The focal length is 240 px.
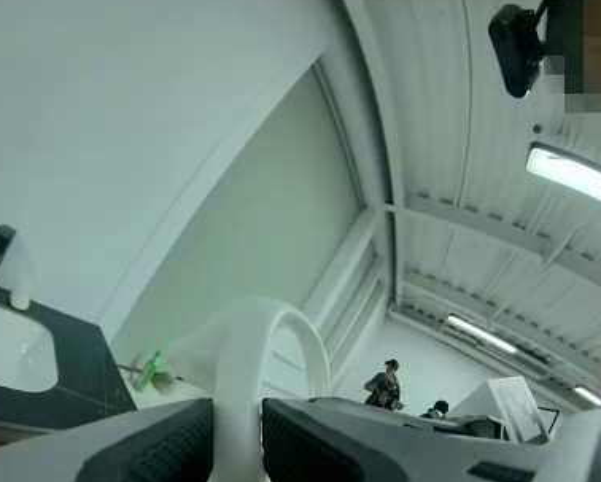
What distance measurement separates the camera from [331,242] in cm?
234.8

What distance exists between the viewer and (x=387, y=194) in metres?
2.626

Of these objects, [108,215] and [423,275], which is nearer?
[108,215]

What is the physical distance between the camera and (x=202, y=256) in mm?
1136

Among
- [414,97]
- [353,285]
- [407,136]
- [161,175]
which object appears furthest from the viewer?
[353,285]

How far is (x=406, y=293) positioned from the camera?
4906 mm

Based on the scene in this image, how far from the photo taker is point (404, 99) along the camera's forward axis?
1.787 m

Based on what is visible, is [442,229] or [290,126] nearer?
[290,126]

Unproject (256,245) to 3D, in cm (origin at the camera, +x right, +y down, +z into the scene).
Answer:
(-26.5, 2.6, 147.1)

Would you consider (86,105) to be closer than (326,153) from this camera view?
Yes

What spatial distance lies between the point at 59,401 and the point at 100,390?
0.397 feet

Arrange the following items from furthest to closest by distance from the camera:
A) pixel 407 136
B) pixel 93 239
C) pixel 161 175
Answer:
1. pixel 407 136
2. pixel 161 175
3. pixel 93 239

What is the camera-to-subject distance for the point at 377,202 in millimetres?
2543

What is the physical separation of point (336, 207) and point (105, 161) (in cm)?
187.8

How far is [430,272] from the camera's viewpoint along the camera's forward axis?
12.634 feet

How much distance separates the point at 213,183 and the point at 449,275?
3.817m

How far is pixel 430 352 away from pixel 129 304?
6042 millimetres

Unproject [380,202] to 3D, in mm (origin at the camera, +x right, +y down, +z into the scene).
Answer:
(831, -400, 2571)

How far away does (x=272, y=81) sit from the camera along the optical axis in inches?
39.20

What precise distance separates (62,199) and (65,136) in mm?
179

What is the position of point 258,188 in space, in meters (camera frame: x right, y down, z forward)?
(-0.227, -0.298, 1.344)

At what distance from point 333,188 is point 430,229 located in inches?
64.55

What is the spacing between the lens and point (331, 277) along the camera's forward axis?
2390mm
